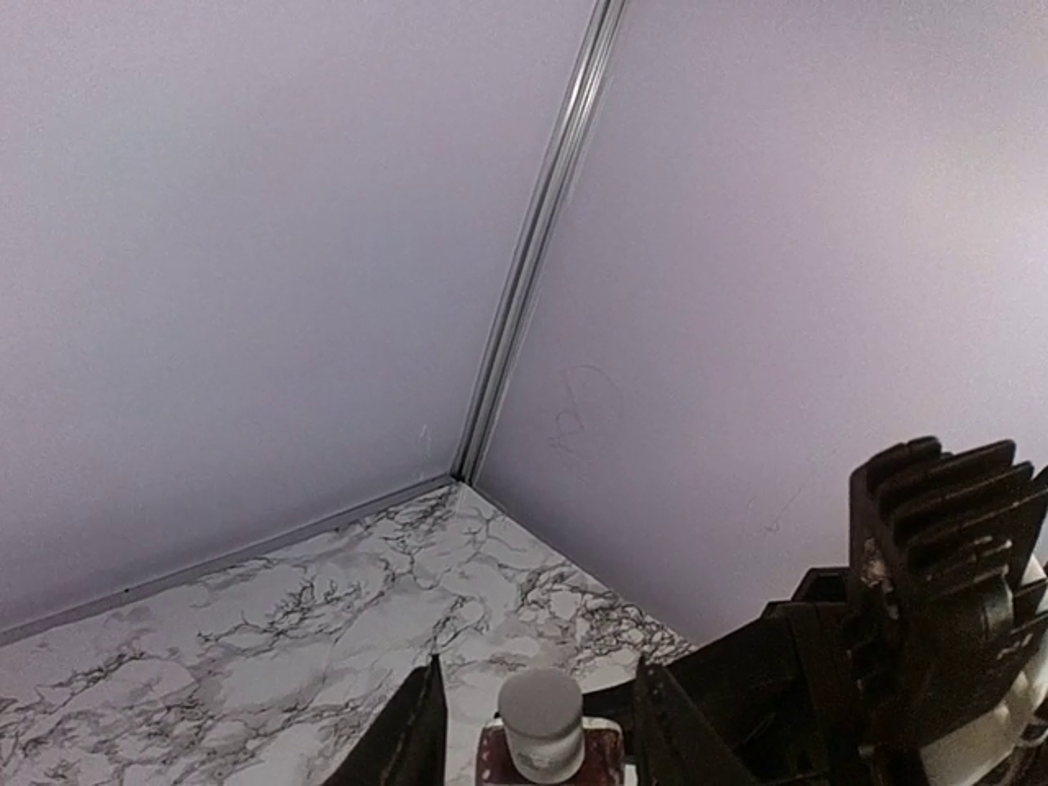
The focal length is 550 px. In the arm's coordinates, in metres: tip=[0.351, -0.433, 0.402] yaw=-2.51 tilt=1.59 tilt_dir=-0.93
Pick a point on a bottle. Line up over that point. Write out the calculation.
Bottle: pixel (541, 740)
Where the gripper would land: (537, 695)
Gap right in the picture ≈ 0.002 m
Gap up in the picture ≈ -0.007 m
Picture right, in the arm's axes = (cos(yaw), sin(yaw)) = (cos(-2.51), sin(-2.51)) = (-0.807, -0.590)
Picture up, in the arm's axes = (-sin(yaw), cos(yaw)) = (0.590, -0.807)
Move = gap right · picture right + gap up · picture up = 0.002 · (-0.807, -0.590) + (-0.007) · (0.590, -0.807) = (-0.006, 0.004) m
Goal = tip + move = (0.351, -0.433) + (-0.006, 0.004) = (0.345, -0.429) m
Distance to move = √((-0.006)² + 0.004²) = 0.007 m
Lined up before moving (within 0.02 m)? 0.007 < 0.02, so yes
